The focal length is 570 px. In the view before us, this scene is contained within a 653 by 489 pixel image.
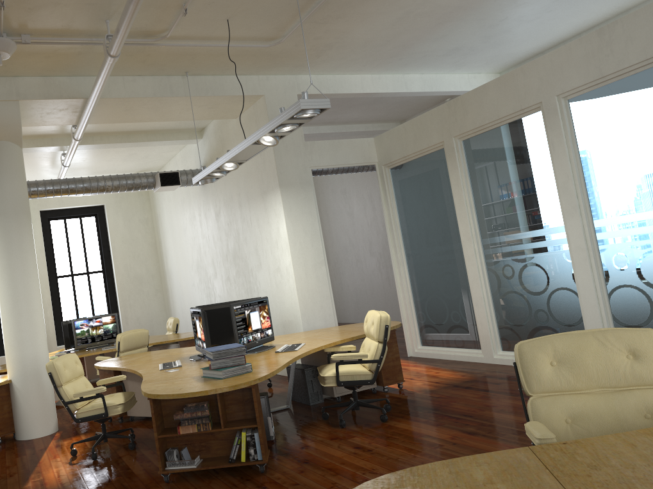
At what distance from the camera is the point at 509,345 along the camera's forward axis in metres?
7.61

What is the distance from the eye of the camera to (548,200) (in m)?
6.93

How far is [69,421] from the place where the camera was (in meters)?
7.09

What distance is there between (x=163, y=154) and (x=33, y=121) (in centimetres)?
447

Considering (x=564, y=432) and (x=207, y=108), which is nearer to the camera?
(x=564, y=432)

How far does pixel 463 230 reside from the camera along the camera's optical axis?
7895 mm

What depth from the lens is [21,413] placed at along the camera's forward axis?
6319mm

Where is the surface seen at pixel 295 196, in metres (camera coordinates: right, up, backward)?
(-0.45, 0.70, -8.32)

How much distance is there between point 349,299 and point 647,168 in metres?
9.94

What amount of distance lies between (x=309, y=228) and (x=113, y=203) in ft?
23.9

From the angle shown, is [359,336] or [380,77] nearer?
[359,336]

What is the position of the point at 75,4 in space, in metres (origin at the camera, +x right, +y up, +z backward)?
(-2.43, 2.36, -5.22)

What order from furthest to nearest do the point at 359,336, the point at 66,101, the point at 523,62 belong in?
the point at 523,62 > the point at 66,101 > the point at 359,336

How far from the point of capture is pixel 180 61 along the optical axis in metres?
7.14

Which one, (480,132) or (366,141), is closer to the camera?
(480,132)

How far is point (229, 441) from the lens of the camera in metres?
4.64

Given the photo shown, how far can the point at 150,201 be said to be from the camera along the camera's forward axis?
14.0m

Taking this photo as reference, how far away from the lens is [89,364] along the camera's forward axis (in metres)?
10.4

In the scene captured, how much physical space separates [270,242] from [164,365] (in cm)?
323

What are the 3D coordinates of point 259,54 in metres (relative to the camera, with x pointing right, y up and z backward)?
(-0.88, 2.52, -7.48)

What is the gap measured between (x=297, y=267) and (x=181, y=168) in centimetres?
483

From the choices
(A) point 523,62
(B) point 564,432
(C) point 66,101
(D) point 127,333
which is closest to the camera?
(B) point 564,432

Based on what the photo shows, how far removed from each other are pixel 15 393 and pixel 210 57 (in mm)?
4899
